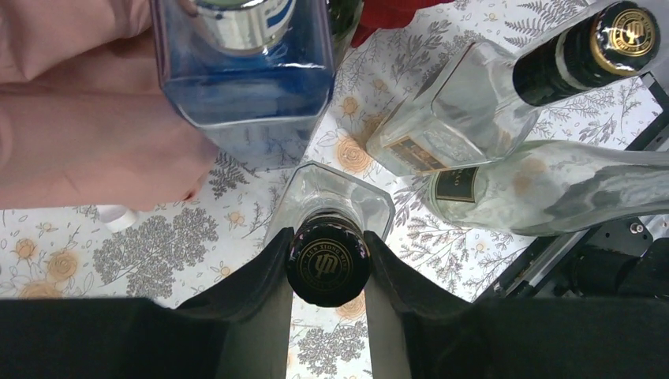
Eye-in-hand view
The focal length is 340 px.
Operator: With zero at the image's left edge, would a horizontal ruler reading at the bottle at (244,49) exceed one at the small white cap at (119,217)?
[a] yes
[b] no
Robot: [a] yes
Operator: Ignoring the half of the frame that the small white cap at (119,217) is missing from, which half remains to look at, left or right?
[a] right
[b] left
Robot: [b] left
Operator: Which fits the blank to make this false, closer to or farther from: 'the bottle at (244,49) is ___ the camera than the small white cap at (119,217)'?
[a] farther from
[b] closer to
Robot: [a] farther from
